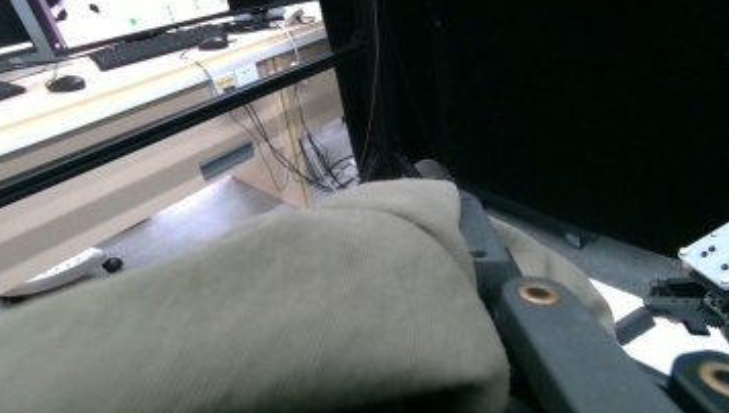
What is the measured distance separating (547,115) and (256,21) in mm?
1142

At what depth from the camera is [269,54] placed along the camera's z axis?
5.110ft

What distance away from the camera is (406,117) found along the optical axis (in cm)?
167.3

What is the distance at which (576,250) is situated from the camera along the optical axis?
1561 millimetres

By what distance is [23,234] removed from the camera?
4.047 ft

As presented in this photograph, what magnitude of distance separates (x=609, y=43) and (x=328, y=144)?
1260 millimetres

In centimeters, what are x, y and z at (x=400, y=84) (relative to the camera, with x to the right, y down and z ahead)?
(13.0, -43.7, 157.9)

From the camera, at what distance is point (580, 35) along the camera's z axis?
1.177 m

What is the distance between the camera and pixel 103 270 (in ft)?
5.802

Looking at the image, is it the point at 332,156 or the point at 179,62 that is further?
the point at 332,156

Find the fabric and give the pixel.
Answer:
(254, 311)

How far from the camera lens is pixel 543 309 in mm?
68

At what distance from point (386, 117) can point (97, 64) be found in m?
0.939

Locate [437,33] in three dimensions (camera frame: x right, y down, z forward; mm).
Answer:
(249, -591, 1495)

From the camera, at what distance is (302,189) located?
1901mm

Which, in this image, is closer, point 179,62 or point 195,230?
point 179,62

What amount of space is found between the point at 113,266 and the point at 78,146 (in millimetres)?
695

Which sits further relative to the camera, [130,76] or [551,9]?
[130,76]
